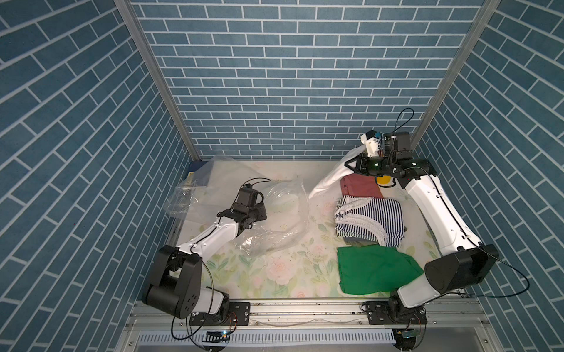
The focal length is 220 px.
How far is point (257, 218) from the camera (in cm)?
81.4
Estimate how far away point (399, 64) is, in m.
0.87
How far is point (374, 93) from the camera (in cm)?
96.4
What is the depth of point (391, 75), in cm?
90.2
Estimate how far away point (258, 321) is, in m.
0.74
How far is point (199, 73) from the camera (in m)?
0.89
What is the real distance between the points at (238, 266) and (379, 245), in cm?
56.7
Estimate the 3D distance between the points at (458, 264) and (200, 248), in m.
0.53
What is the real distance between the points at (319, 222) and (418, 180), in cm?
53.8
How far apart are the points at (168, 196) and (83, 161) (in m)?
0.42
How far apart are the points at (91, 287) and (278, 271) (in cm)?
56.4
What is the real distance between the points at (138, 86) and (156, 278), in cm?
71.3
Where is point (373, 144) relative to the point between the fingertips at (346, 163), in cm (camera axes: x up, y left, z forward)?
5.7, -6.7, -8.1
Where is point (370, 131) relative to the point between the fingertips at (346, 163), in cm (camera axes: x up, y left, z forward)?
9.9, -6.0, -7.7
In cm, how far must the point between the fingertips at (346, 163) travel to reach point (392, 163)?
21.4
